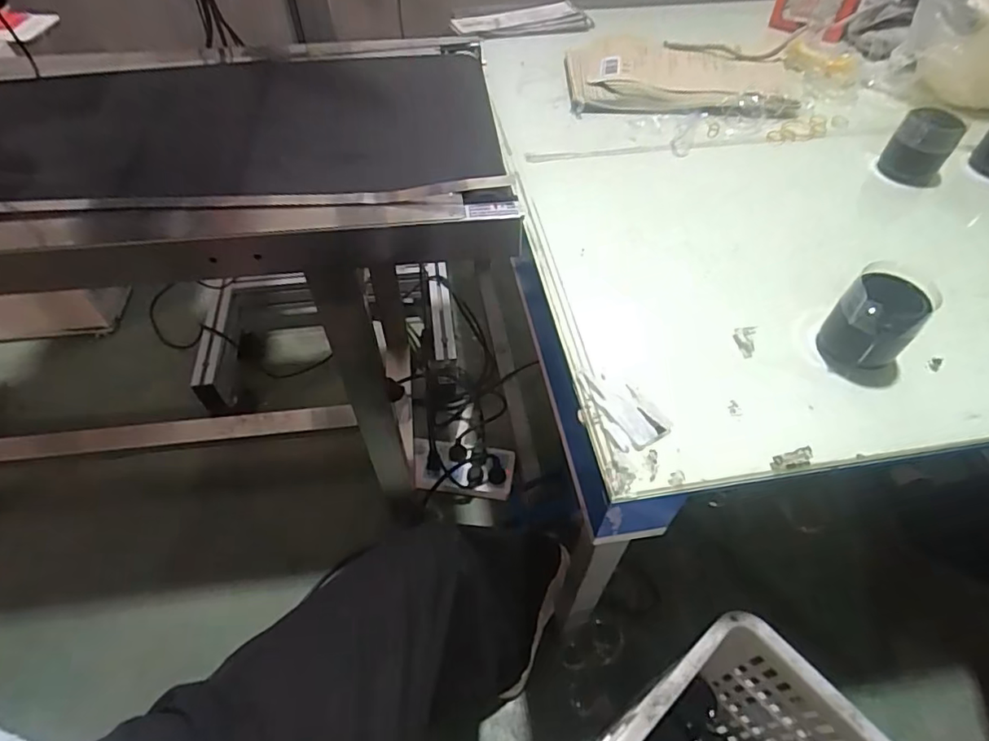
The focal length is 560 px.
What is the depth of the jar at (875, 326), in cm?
50.9
